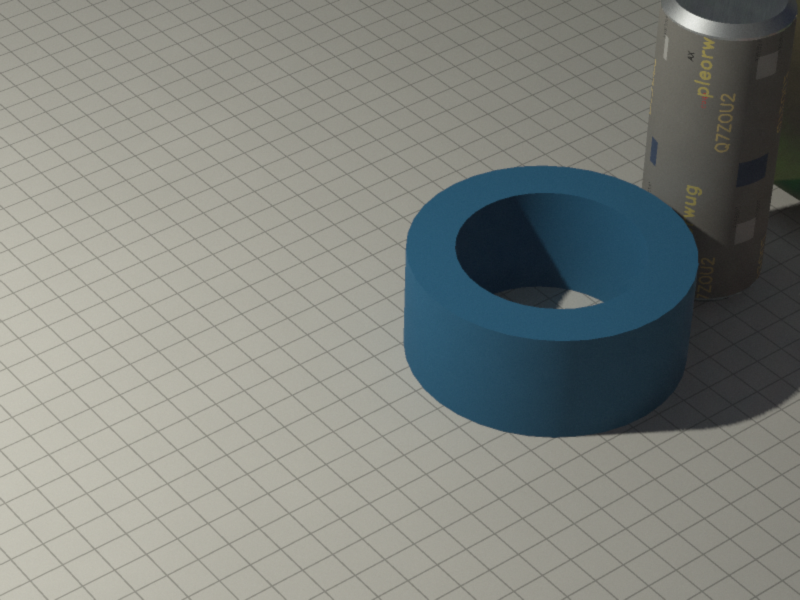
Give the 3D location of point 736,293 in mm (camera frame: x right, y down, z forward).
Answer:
(139, -3, 979)

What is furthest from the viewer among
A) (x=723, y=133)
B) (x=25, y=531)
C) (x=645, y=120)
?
(x=645, y=120)

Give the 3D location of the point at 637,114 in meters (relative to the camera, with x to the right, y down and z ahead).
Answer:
(0.109, -0.085, 1.092)

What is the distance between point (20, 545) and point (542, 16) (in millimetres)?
428

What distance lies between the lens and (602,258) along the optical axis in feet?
3.179

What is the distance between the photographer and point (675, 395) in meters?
0.935

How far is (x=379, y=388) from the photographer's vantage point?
3.067 ft

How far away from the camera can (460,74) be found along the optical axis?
43.95 inches

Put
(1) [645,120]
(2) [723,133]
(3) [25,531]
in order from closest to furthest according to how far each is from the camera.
(3) [25,531] → (2) [723,133] → (1) [645,120]

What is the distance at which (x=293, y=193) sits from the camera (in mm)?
1038

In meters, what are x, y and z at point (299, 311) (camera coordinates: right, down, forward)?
(-0.041, 0.005, 0.973)

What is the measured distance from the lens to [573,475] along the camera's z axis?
0.897m

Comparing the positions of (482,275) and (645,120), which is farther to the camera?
(645,120)

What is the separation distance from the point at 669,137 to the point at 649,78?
0.601 ft

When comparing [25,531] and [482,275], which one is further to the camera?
[482,275]

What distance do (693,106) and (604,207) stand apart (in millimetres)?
59

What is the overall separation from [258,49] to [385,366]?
0.244 meters

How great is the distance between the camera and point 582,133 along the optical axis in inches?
42.49

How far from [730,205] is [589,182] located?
5.9 cm

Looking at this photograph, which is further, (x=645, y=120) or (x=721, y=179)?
(x=645, y=120)

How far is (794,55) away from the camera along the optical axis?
111.8 cm

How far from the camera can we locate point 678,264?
3.027 ft

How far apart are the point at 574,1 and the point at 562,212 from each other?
236mm
